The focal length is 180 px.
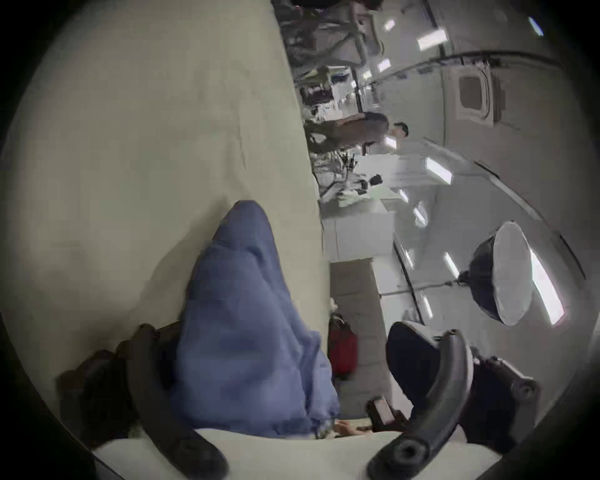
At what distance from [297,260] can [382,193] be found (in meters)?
4.061

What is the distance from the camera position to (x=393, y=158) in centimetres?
506.2

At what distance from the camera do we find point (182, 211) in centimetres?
7.9

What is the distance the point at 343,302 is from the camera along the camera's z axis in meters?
1.109

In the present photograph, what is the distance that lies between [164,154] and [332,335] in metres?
0.963

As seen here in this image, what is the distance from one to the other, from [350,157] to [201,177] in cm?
337.8

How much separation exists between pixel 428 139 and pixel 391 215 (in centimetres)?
470.7

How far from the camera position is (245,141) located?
14.9 centimetres

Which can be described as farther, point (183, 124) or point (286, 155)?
point (286, 155)

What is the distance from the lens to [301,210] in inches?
18.11

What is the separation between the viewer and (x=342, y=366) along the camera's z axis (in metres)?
0.733

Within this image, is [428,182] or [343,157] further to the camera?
[428,182]

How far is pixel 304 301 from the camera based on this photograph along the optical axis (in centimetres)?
43.7

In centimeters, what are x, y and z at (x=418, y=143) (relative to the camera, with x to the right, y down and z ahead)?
(443.4, -364.9, 508.6)

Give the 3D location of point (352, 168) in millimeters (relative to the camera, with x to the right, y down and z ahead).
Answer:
(857, -1178, 2668)

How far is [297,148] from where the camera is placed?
0.482 m

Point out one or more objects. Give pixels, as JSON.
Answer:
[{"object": "shirt", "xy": [241, 324]}]

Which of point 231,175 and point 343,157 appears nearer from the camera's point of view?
point 231,175
